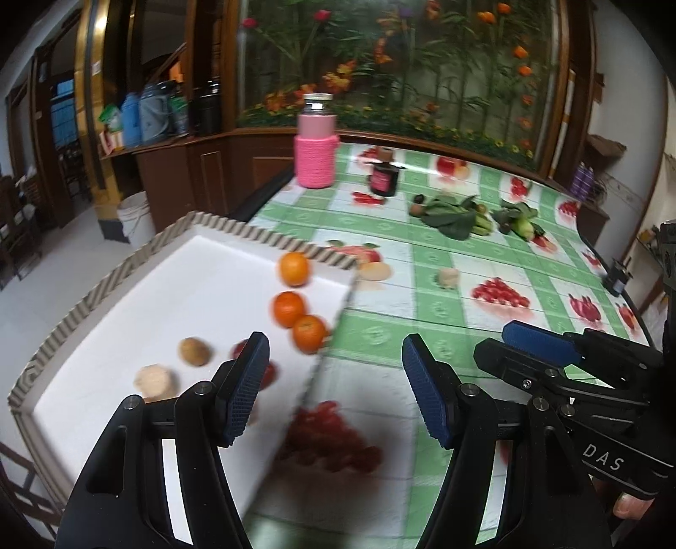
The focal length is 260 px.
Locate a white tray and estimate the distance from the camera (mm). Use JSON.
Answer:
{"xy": [169, 295], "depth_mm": 232}

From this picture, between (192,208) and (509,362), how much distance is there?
157.5cm

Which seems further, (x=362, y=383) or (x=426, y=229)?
(x=426, y=229)

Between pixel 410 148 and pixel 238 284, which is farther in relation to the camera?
pixel 410 148

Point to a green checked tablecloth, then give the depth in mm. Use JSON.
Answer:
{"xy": [443, 304], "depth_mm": 272}

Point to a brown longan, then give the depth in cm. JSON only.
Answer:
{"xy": [194, 350], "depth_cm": 17.3}

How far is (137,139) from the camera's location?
1.047 metres

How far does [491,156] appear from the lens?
113.4 centimetres

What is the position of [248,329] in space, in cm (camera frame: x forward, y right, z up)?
(21.9, -7.7, -4.8)

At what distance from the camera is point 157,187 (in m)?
1.228

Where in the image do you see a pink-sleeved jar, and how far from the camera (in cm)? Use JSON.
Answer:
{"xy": [316, 148], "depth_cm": 43.3}

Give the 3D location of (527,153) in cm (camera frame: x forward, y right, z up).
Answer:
(106.5, 110.1, 69.9)

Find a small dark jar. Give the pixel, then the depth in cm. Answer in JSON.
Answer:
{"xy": [384, 179], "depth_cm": 46.4}

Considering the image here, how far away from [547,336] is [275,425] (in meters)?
0.190

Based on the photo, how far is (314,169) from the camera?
0.462 m

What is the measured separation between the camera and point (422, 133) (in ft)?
3.732

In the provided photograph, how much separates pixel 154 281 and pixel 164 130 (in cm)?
137.3

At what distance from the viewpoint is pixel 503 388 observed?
7.40 inches

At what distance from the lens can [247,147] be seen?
122.5 centimetres

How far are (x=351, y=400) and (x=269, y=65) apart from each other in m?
1.489

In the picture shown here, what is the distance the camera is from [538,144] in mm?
1025

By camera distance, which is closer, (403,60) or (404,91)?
(403,60)
